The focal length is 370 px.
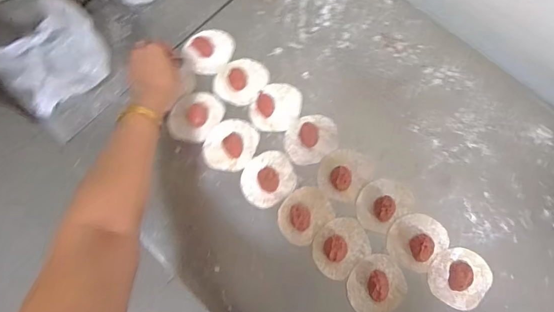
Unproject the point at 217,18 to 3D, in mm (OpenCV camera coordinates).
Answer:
(-106, -244, 661)

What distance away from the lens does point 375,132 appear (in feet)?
1.957

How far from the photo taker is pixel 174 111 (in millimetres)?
607

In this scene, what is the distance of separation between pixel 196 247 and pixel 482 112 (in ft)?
1.655

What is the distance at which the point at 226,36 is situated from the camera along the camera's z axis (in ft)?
2.133

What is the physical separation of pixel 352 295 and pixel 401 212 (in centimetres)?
14.2

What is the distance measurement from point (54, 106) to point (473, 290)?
27.97 inches

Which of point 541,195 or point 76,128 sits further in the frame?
point 76,128

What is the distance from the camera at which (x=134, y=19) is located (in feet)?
2.233

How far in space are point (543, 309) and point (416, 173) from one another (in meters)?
0.254

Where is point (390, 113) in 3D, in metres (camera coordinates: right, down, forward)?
(0.189, -0.071, 0.605)

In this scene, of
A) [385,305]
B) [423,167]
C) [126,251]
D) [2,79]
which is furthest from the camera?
[2,79]

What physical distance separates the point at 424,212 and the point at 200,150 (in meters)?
0.362

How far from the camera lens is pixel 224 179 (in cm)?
58.2

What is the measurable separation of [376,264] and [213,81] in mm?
395

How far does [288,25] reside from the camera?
0.656 metres

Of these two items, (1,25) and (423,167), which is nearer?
(423,167)

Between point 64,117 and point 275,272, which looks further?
point 64,117

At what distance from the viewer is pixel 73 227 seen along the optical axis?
321 millimetres

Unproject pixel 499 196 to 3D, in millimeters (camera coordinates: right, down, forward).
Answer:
(345, 63, 560)

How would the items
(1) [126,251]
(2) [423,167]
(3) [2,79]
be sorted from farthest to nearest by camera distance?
(3) [2,79] > (2) [423,167] > (1) [126,251]

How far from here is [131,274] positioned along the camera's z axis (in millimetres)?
339

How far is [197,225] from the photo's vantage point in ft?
1.844
